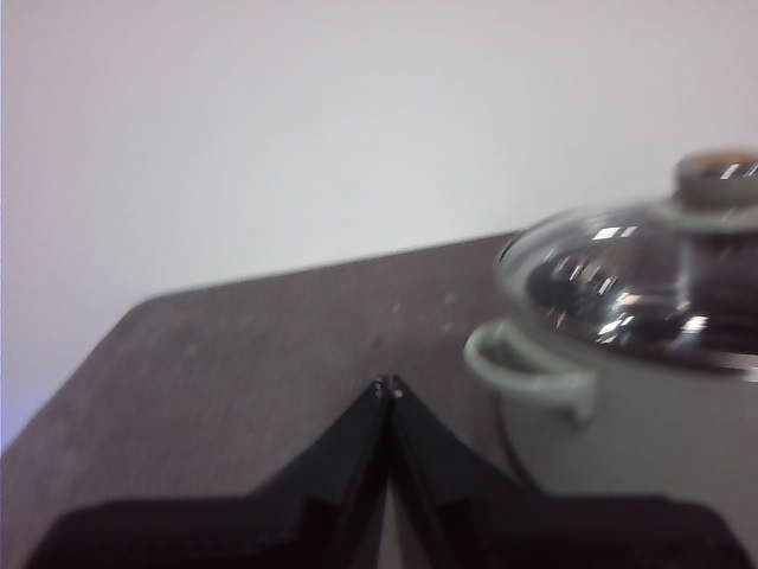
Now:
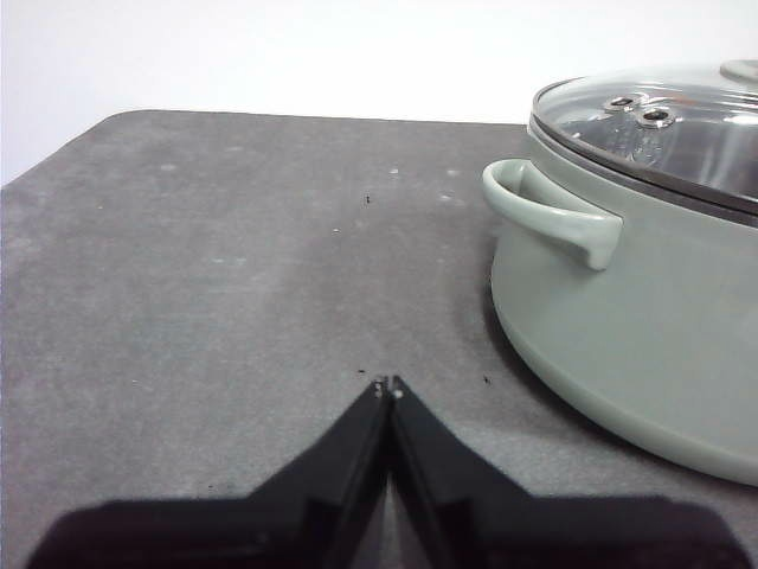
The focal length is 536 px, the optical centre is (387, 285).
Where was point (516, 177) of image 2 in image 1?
[496, 339]
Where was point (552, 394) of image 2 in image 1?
hidden
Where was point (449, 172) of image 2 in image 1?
[447, 299]
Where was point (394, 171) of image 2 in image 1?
[396, 309]
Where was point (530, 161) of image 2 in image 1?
[506, 319]
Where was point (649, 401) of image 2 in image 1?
hidden
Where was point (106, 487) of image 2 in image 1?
out of view
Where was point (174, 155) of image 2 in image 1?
[195, 336]
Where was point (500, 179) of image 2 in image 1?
[481, 348]
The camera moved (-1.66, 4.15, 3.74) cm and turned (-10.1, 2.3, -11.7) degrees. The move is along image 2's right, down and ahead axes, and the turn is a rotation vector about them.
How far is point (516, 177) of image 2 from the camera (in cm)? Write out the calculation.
In image 1: (496, 339)
Lens distortion: small
Without the rotation = (496, 339) rotated by (10.1, -2.3, 11.7) degrees = (470, 263)
Disparity in y = 263 - 177 = 86 px
Pixels from centre = 263 - 285 = -22 px
Depth = (focal length × move down - pixels from centre × move ahead) / disparity = (536 × 4.15 - (-22) × 3.74) / 86 = (2224.4 - (-82.28)) / 86 = 2306.68 / 86 = 26.8 cm
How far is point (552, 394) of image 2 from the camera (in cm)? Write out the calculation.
In image 1: hidden, so can't triangulate
Depth by eye ≈ 30.5 cm
